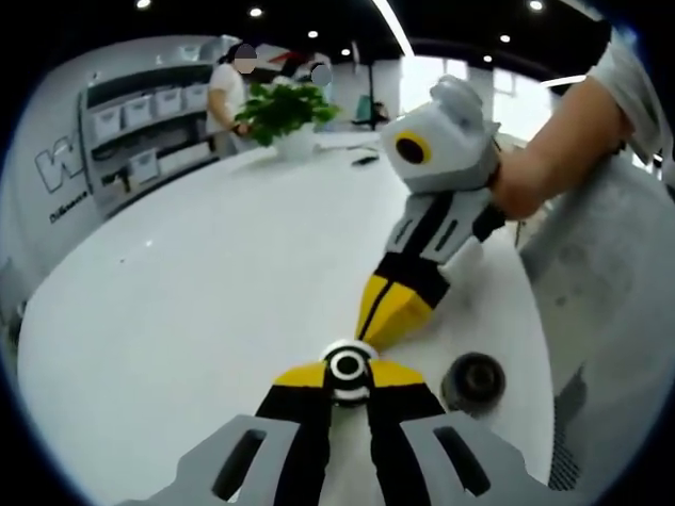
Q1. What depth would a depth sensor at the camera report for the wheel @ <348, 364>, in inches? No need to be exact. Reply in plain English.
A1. That's 5 inches.

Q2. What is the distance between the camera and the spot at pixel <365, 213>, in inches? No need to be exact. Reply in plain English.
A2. Maybe 13 inches.

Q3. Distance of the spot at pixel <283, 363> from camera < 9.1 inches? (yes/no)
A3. Yes.

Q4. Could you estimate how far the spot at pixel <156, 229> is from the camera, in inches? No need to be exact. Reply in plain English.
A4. Estimated at 15 inches.

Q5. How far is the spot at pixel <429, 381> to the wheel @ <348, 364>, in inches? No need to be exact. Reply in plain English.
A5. About 2 inches.

